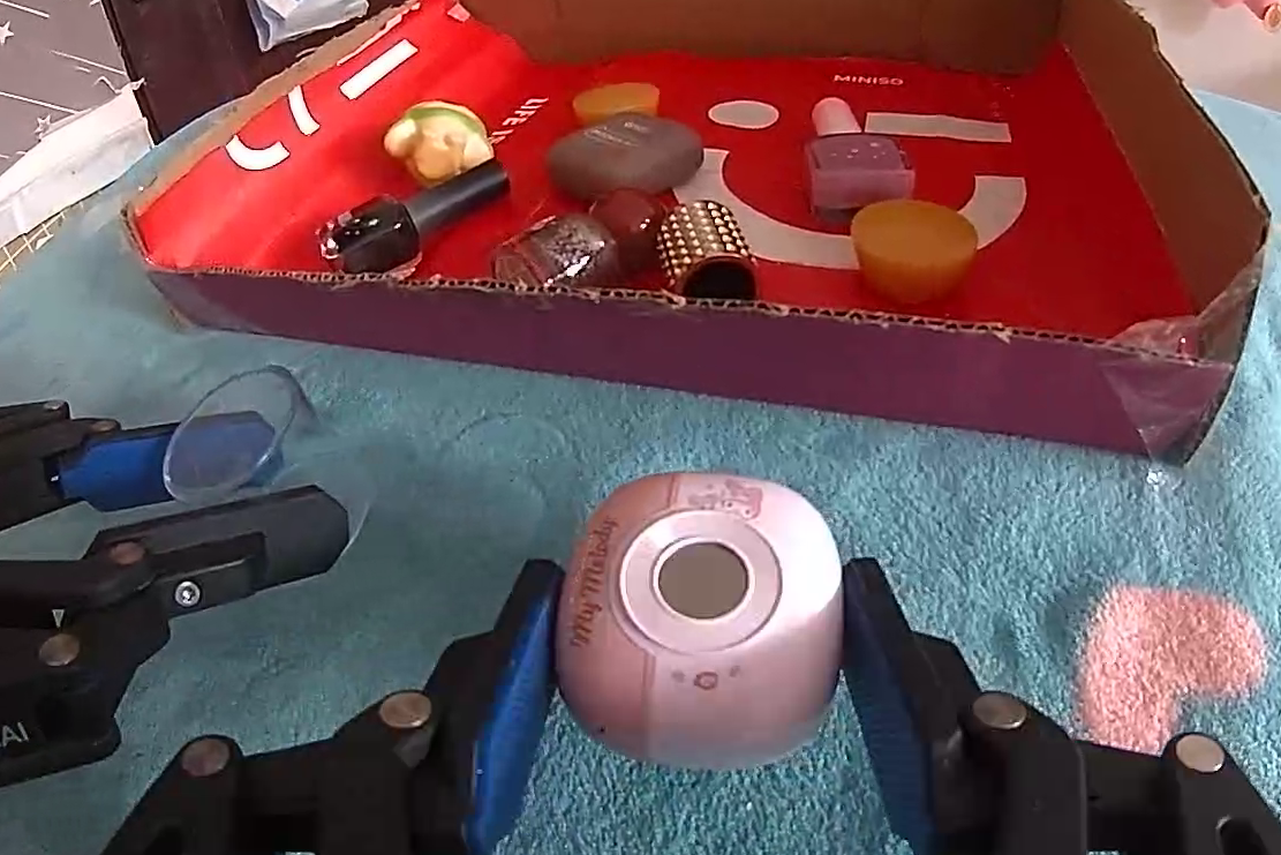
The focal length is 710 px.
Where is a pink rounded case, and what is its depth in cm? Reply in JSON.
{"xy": [699, 624], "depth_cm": 9.8}
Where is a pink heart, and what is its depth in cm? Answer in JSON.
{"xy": [1160, 645], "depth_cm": 11.8}
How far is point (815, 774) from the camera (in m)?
0.113
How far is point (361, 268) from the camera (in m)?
0.228
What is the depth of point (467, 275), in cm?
23.1
